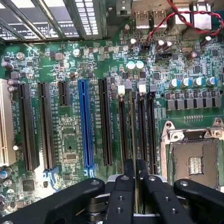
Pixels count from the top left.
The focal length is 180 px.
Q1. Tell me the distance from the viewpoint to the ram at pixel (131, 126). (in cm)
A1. Roughly 19.6 centimeters from the viewpoint.

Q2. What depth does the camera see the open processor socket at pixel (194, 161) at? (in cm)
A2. About 19.8 centimeters from the camera.

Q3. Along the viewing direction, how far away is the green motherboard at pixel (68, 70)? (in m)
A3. The green motherboard at pixel (68, 70) sits about 0.197 meters away.

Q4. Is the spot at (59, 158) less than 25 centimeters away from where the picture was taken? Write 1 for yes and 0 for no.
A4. 1

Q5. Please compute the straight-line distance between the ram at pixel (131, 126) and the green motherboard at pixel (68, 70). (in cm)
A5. About 9.0 centimeters, straight-line.

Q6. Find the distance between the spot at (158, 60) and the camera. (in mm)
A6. Depth: 196 millimeters.

